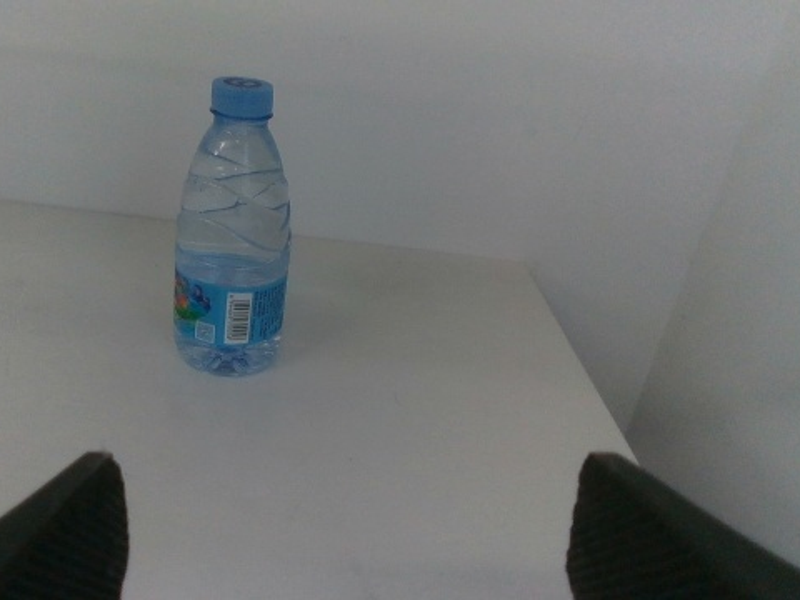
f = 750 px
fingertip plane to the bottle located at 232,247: 30.3 cm
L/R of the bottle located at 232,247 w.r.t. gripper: left
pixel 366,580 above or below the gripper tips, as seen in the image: below
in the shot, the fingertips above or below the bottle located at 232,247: below
